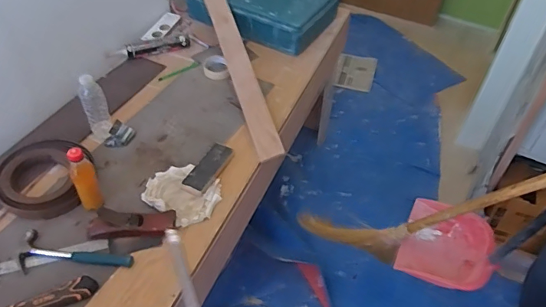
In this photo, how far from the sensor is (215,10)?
1.444 m

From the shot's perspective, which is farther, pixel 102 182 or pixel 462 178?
pixel 462 178

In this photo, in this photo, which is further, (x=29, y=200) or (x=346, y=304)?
(x=346, y=304)

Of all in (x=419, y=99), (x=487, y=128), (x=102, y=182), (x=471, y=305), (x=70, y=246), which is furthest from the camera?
(x=419, y=99)

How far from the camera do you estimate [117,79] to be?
1354mm

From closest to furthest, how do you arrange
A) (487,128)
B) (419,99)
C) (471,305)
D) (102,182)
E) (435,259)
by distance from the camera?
(102,182)
(435,259)
(471,305)
(487,128)
(419,99)

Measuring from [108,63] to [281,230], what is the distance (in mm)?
844

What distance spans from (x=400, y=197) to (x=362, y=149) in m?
0.326

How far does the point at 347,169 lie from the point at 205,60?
2.773 ft

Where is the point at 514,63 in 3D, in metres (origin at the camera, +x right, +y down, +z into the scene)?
(0.958, -0.355, 1.760)

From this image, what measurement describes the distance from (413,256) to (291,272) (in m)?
0.518

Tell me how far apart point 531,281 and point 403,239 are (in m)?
0.343

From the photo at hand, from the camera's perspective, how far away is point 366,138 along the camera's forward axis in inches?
83.11

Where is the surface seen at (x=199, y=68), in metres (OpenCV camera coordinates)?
(-0.237, -0.275, 1.444)

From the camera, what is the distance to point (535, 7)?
162.8cm

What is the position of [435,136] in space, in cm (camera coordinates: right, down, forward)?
(77.2, -8.0, 210.2)

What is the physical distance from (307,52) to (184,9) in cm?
49.3

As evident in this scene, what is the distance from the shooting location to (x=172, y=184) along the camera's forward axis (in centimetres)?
108.7

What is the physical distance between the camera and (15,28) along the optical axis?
1.243 metres

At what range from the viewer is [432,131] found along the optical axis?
7.059ft

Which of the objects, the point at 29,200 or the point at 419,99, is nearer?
the point at 29,200

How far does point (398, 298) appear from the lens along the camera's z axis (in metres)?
1.547

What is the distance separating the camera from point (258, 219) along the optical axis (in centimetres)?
169.5
